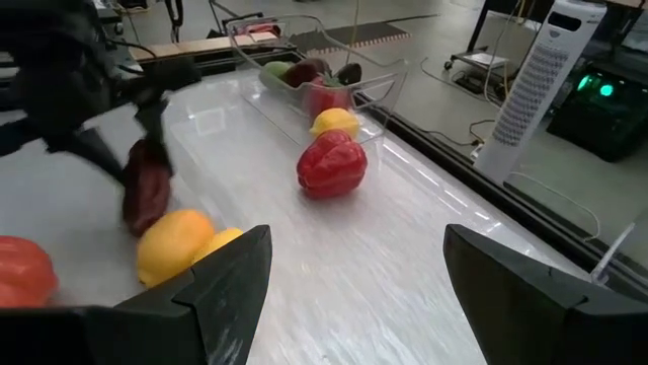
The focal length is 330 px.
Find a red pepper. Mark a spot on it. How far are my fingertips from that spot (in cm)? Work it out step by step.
Where the fingertips would meet: pixel (358, 241), depth ≈ 10.9 cm
Red pepper: pixel (331, 165), depth ≈ 35.6 cm
Forward = object depth - fingertip depth = 35.6 - 10.9 = 24.7 cm
Right of the fingertips ≈ -0.5 cm
Down from the fingertips ≈ -3.9 cm
Distance = sqrt(forward^2 + right^2 + down^2) = sqrt(24.7^2 + (-0.5)^2 + (-3.9)^2) = 25.0 cm
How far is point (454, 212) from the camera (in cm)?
39.6
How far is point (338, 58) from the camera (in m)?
0.63
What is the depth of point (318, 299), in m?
0.29
